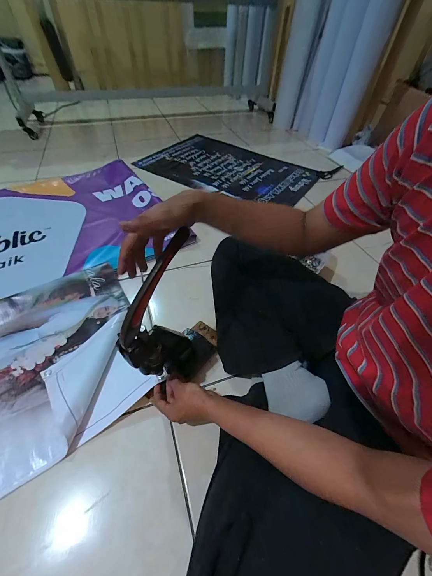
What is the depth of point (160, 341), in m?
0.417
